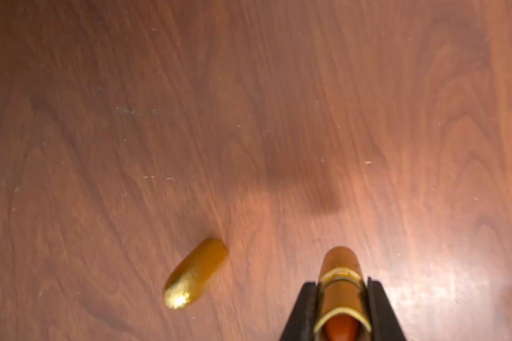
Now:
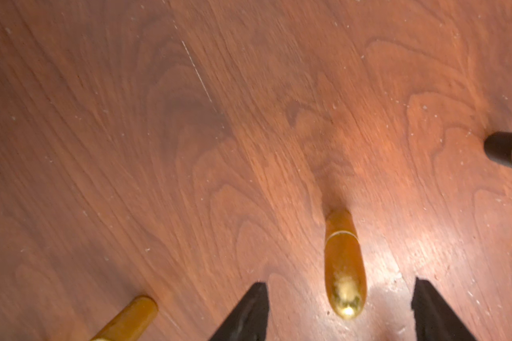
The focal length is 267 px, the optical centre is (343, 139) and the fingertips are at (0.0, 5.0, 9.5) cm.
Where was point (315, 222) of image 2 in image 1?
out of view
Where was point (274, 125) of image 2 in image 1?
out of view
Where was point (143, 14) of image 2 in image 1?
out of view
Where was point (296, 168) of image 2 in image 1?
out of view
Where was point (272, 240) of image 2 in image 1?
[494, 188]
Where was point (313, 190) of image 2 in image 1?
out of view
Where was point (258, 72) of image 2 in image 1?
out of view
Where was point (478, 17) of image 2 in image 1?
out of view
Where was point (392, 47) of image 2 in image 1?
out of view
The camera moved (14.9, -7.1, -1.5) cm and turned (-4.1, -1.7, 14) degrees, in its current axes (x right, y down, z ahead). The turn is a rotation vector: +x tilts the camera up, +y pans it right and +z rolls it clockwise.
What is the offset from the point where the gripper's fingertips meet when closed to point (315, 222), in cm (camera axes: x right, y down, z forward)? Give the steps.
Same point in image 1: out of view, so can't triangulate
Depth by eye ≈ 17.8 cm
Right of the camera ≈ -1.9 cm
Down from the camera ≈ 5.2 cm
From the fingertips = (right, down, depth) − fingertips = (-1.9, 5.2, 17.8) − (0.0, 5.0, 9.5) = (-1.9, 0.2, 8.3) cm
Is that point where the fingertips would close? no
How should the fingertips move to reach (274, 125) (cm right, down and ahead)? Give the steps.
Same point in image 1: out of view, so can't triangulate
Depth by eye ≈ 16.9 cm
Right of the camera = (x − centre x) × depth ÷ focal length = (274 − 343) × 16.9 ÷ 267 = -4.4 cm
Down from the camera = (y − centre y) × depth ÷ focal length = (125 − 139) × 16.9 ÷ 267 = -0.9 cm
From the fingertips = (right, down, depth) − fingertips = (-4.4, -0.9, 16.9) − (0.0, 5.0, 9.5) = (-4.4, -5.9, 7.4) cm
Is that point where the fingertips would close? no
